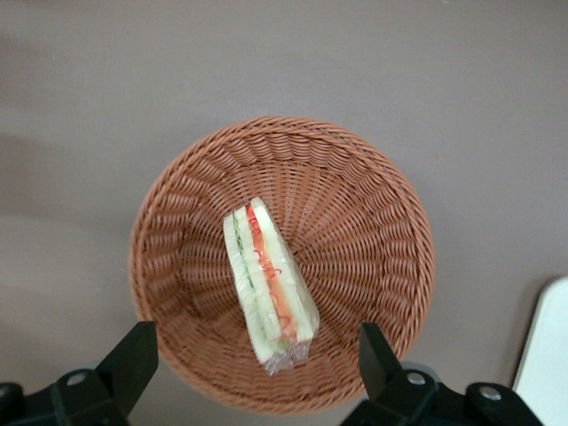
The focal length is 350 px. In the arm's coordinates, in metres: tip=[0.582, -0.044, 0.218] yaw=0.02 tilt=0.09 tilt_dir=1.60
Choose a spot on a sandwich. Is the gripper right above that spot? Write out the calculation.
Sandwich: at (269, 284)
Spot straight below the gripper: (271, 268)
Error right in the picture ≈ -0.002 m
Error up in the picture ≈ -0.012 m
Picture right, in the arm's axes = (cos(yaw), sin(yaw)) = (cos(0.02), sin(0.02)) = (1.000, 0.020)
Picture up, in the arm's axes = (-sin(yaw), cos(yaw)) = (-0.020, 1.000)
Move = error right · picture right + error up · picture up = -0.002 · (1.000, 0.020) + (-0.012) · (-0.020, 1.000) = (-0.002, -0.012) m
Goal = tip + move = (0.582, -0.044) + (-0.002, -0.012) = (0.580, -0.056) m
Length of the move = √((-0.002)² + (-0.012)²) = 0.012 m
Lined up (within 0.02 m)? 0.012 < 0.02, so yes
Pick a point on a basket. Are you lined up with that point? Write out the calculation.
Basket: at (372, 232)
Spot straight below the gripper: (271, 268)
Error right in the picture ≈ 0.104 m
Error up in the picture ≈ 0.022 m
Picture right, in the arm's axes = (cos(yaw), sin(yaw)) = (cos(0.02), sin(0.02)) = (1.000, 0.020)
Picture up, in the arm's axes = (-sin(yaw), cos(yaw)) = (-0.020, 1.000)
Move = error right · picture right + error up · picture up = 0.104 · (1.000, 0.020) + 0.022 · (-0.020, 1.000) = (0.104, 0.024) m
Goal = tip + move = (0.582, -0.044) + (0.104, 0.024) = (0.686, -0.020) m
Length of the move = √(0.104² + 0.024²) = 0.107 m
Lined up (within 0.02 m)? 0.107 ≥ 0.02, so no
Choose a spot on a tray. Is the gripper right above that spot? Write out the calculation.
Tray: at (548, 354)
Spot straight below the gripper: (271, 268)
Error right in the picture ≈ 0.313 m
Error up in the picture ≈ -0.123 m
Picture right, in the arm's axes = (cos(yaw), sin(yaw)) = (cos(0.02), sin(0.02)) = (1.000, 0.020)
Picture up, in the arm's axes = (-sin(yaw), cos(yaw)) = (-0.020, 1.000)
Move = error right · picture right + error up · picture up = 0.313 · (1.000, 0.020) + (-0.123) · (-0.020, 1.000) = (0.315, -0.117) m
Goal = tip + move = (0.582, -0.044) + (0.315, -0.117) = (0.897, -0.161) m
Length of the move = √(0.315² + (-0.117)²) = 0.336 m
Lined up (within 0.02 m)? 0.336 ≥ 0.02, so no
